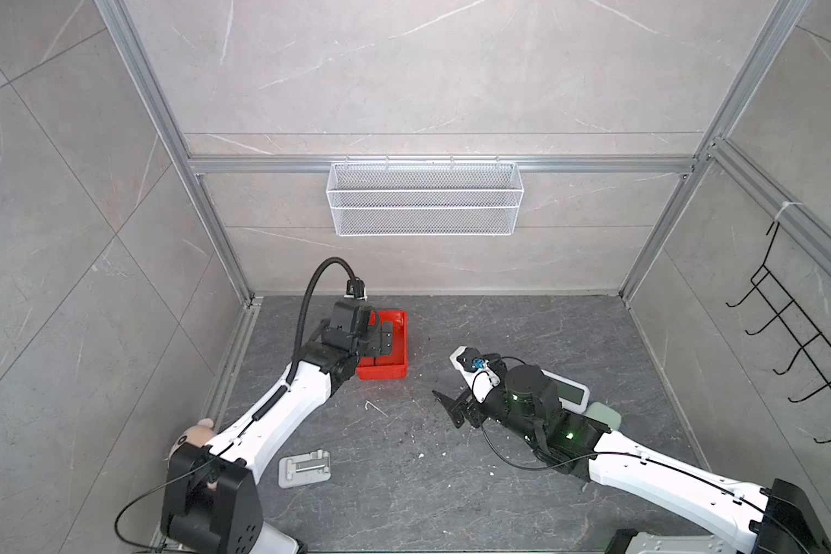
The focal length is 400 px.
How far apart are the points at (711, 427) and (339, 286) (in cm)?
105.3
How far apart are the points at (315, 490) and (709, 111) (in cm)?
118.7
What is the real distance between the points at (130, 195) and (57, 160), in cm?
16.4
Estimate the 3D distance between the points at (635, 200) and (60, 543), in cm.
137.8
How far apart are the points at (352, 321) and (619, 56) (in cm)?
75.0
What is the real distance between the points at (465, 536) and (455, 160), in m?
0.81
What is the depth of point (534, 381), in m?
0.57
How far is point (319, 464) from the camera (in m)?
0.88
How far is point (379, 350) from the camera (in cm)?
78.2
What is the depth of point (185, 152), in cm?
90.7
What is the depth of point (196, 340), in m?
1.00
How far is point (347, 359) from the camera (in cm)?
62.6
